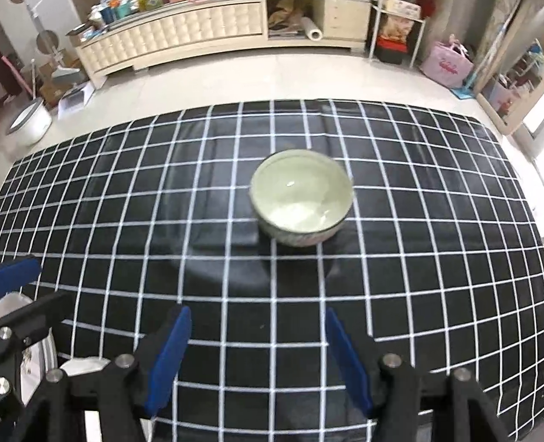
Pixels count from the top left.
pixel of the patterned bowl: <301, 197>
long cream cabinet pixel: <189, 32>
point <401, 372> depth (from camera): 7 centimetres
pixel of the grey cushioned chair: grey cushioned chair not visible
